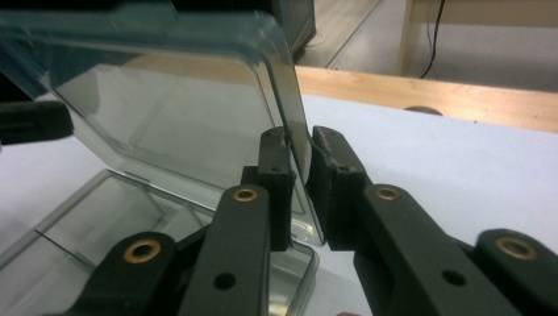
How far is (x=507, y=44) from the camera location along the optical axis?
1653mm

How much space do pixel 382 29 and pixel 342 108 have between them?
215.3cm

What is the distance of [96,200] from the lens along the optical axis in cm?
23.4

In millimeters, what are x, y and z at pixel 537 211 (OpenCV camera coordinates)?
(184, 38, 202)

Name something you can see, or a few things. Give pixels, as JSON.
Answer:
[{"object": "clear lid", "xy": [171, 99]}]

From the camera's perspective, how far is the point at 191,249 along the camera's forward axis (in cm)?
6.6

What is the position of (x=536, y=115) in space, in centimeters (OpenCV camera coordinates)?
(27.0, -4.5, 29.8)

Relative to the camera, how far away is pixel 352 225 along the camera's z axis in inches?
3.27

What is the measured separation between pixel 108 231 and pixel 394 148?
247mm

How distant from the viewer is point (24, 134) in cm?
19.4

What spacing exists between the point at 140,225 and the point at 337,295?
0.518 ft

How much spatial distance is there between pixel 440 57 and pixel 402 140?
67.95 inches

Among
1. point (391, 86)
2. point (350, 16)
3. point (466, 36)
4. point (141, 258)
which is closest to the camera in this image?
point (141, 258)

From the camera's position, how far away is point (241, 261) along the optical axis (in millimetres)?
53

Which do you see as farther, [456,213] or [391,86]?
[391,86]

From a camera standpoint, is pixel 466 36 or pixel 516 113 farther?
pixel 466 36

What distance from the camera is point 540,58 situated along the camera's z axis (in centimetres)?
149.9

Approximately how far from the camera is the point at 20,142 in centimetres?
19.6
